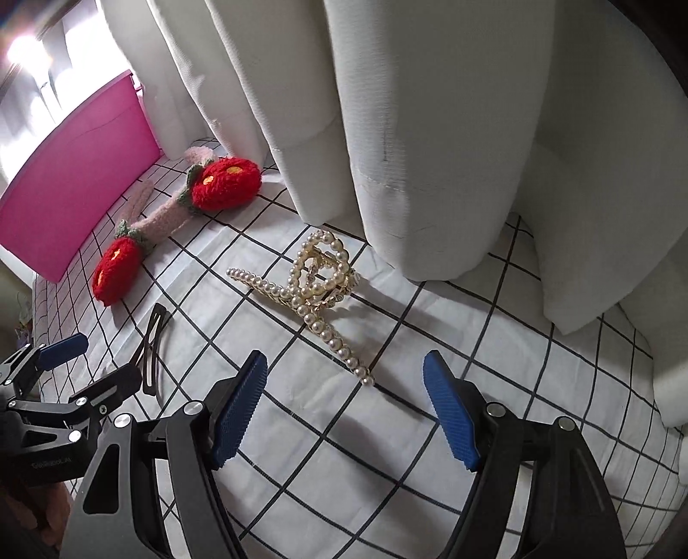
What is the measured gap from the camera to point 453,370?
132mm

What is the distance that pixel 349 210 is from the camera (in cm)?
19.5

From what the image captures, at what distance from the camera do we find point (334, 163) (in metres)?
0.157

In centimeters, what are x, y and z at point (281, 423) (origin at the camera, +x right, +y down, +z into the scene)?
(-3.5, 7.1, 12.9)

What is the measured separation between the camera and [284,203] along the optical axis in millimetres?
210

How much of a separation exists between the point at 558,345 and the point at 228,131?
318mm

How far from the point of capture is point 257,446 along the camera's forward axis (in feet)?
0.402

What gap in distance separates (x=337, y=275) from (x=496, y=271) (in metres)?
0.108

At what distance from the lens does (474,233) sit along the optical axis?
123mm

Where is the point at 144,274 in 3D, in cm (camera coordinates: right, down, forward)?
(-18.7, -1.6, 19.5)

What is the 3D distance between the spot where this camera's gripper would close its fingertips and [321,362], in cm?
2.0

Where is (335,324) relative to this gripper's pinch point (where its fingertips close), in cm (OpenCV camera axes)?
(-0.7, -1.8, 2.5)

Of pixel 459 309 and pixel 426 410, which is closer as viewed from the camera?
pixel 426 410

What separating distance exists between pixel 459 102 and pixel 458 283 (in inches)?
4.43

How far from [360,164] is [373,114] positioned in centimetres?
3.0

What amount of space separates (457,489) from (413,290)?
119mm

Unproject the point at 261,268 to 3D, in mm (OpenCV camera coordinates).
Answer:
(-59, -17, 179)

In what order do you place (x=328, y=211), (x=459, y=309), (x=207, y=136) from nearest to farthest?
(x=459, y=309) → (x=328, y=211) → (x=207, y=136)

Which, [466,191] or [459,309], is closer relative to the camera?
[466,191]

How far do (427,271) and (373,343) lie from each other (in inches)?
2.05

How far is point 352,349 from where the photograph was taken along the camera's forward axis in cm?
14.5

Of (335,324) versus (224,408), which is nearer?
(224,408)

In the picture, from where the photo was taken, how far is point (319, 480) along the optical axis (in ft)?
0.364

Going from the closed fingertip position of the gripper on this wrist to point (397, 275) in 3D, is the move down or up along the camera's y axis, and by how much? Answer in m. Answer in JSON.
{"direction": "up", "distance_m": 0.047}

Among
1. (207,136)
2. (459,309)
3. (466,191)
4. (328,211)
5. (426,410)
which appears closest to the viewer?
(466,191)

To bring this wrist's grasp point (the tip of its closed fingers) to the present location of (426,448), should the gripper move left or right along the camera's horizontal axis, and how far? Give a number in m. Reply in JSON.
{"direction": "right", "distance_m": 0.040}

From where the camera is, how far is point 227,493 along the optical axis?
10.8cm
